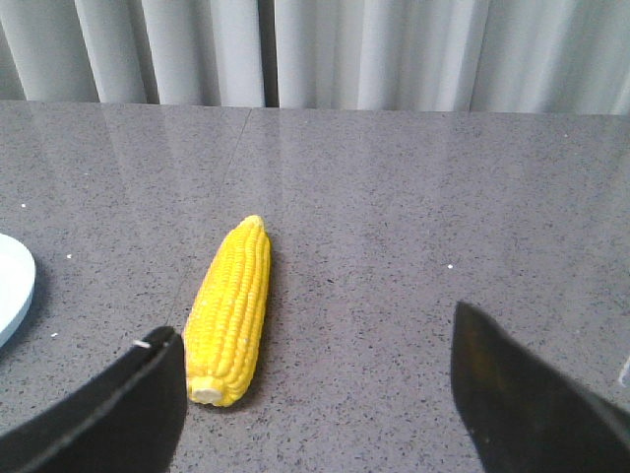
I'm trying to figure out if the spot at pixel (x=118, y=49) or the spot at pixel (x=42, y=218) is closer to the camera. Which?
the spot at pixel (x=42, y=218)

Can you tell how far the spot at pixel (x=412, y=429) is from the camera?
30.1 cm

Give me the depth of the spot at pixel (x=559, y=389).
8.0 cm

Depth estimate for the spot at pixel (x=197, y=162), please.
57.4 cm

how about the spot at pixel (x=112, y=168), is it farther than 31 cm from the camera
yes

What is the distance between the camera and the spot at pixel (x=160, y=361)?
9.8 cm

